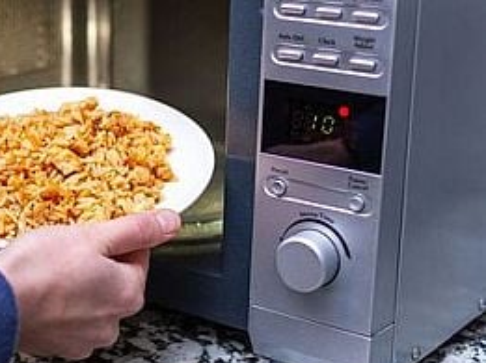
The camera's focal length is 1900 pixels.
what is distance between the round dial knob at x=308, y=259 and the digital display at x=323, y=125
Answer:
about 0.10m
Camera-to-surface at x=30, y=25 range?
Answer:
about 1.78m
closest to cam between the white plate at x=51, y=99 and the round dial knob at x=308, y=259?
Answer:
the round dial knob
